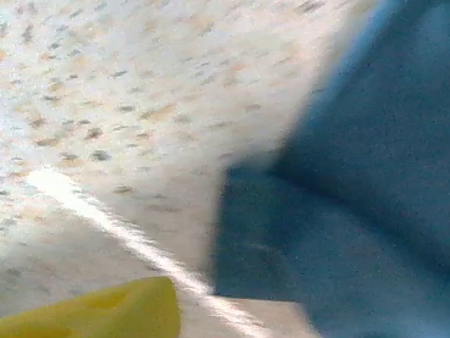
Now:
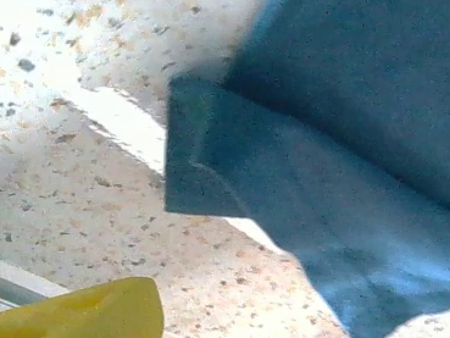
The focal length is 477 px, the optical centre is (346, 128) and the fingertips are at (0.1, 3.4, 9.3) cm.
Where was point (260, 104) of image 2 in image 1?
[304, 189]
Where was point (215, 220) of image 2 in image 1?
[253, 304]
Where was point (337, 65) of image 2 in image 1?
[370, 154]
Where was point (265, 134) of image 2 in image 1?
[309, 216]
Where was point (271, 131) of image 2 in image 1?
[314, 213]
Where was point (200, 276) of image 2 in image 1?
out of view
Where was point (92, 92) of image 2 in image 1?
[155, 180]
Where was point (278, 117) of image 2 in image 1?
[321, 201]
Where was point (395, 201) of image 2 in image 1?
[422, 282]
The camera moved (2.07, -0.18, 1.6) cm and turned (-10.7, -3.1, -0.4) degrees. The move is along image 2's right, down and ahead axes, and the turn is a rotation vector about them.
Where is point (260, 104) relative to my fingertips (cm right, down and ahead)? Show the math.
In image 1: (304, 189)
Lens distortion: small
With the camera's turn undone = (304, 189) rotated by (10.7, 3.1, 0.4) degrees = (330, 99)
Shift in x = 330 - 260 = 70 px
Pixels from centre = 330 - 346 = -16 px
Depth = (focal length × move right - pixels from centre × move ahead) / shift = (477 × 2.07 - (-16) × 1.6) / 70 = (987.39 - (-25.6)) / 70 = 1012.99 / 70 = 14.5 cm
Right of the camera = (x - centre x) × depth / focal length = (260 - 346) × 14.5 / 477 = -2.6 cm
Down from the camera = (y - centre y) × depth / focal length = (104 - 128) × 14.5 / 477 = -0.7 cm
From the fingertips = (right, down, depth) - fingertips = (-2.6, -0.7, 14.5) - (0.1, 3.4, 9.3) = (-2.7, -4.1, 5.2) cm
Between the fingers? no
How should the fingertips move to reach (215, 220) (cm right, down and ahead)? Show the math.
In image 1: (253, 304)
Lens distortion: small
With the camera's turn undone = (253, 304) rotated by (10.7, 3.1, 0.4) degrees = (283, 207)
Shift in x = 283 - 215 = 68 px
Pixels from centre = 283 - 346 = -63 px
Depth = (focal length × move right - pixels from centre × move ahead) / shift = (477 × 2.07 - (-63) × 1.6) / 68 = (987.39 - (-100.8)) / 68 = 1088.19 / 68 = 16.0 cm
Right of the camera = (x - centre x) × depth / focal length = (215 - 346) × 16.0 / 477 = -4.4 cm
Down from the camera = (y - centre y) × depth / focal length = (220 - 128) × 16.0 / 477 = 3.1 cm
From the fingertips = (right, down, depth) - fingertips = (-4.4, 3.1, 16.0) - (0.1, 3.4, 9.3) = (-4.5, -0.3, 6.7) cm
Between the fingers? no
